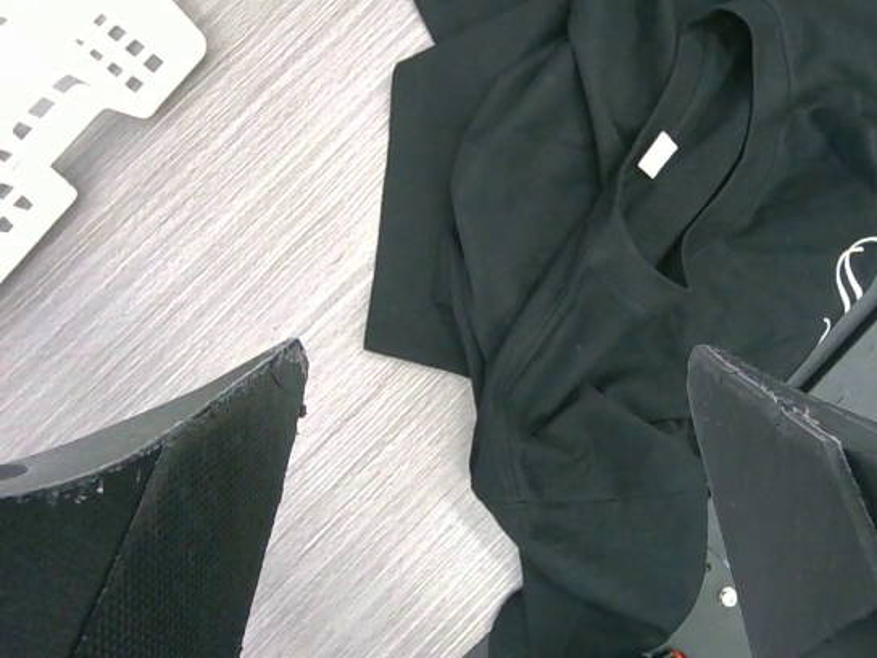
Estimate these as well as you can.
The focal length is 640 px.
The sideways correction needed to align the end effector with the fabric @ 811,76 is 19.1 cm right.
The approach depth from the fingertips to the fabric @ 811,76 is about 26.5 cm.
